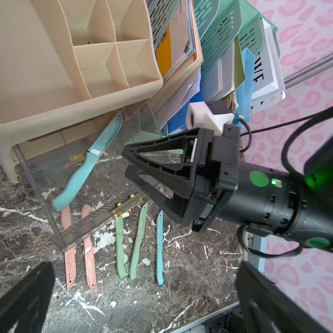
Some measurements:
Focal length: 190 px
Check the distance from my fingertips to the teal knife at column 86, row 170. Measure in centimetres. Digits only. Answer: 18.6
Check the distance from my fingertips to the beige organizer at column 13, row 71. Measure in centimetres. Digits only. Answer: 20.7
